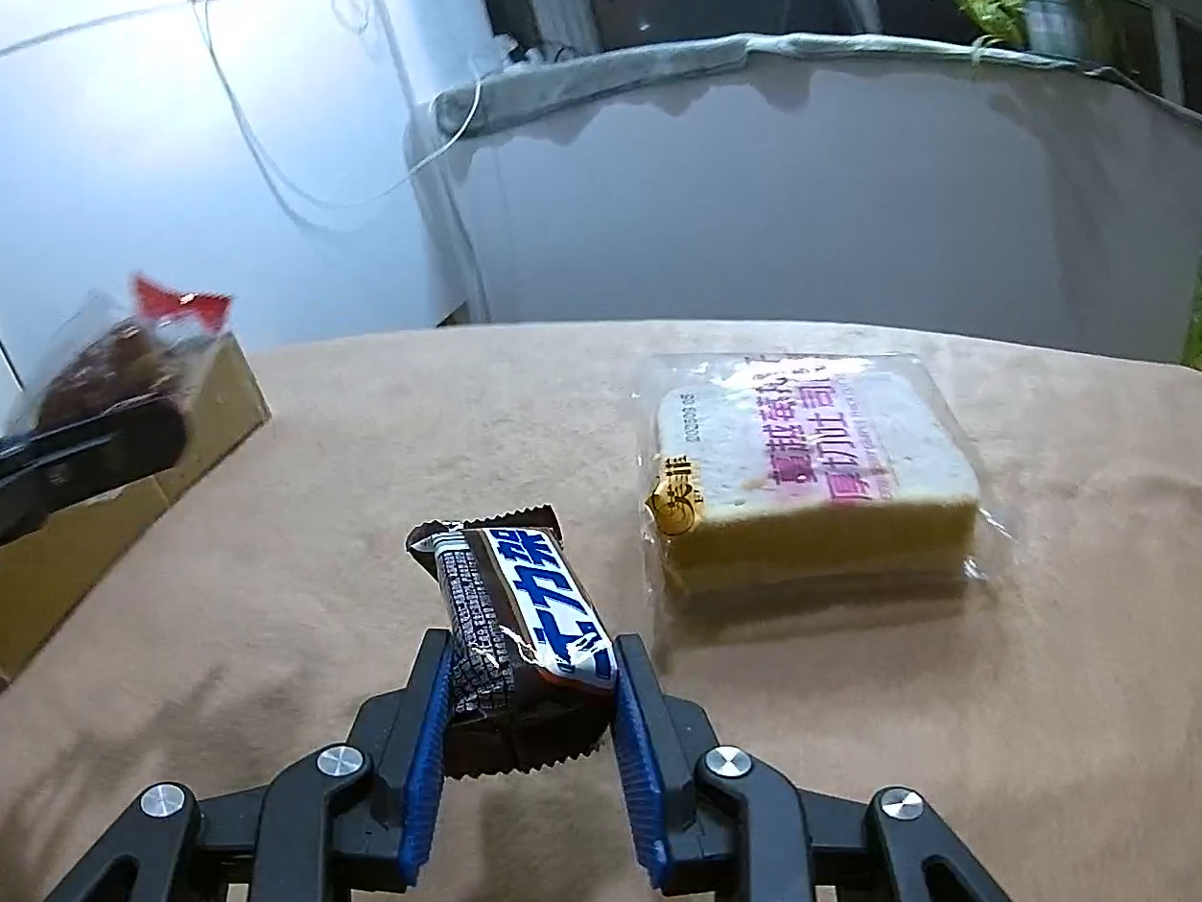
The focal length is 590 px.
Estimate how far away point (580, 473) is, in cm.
24.0
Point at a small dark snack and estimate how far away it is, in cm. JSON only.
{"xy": [534, 675], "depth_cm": 10.4}
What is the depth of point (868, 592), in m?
0.158
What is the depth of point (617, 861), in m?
0.118
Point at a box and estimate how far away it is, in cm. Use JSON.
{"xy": [39, 580], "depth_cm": 23.3}
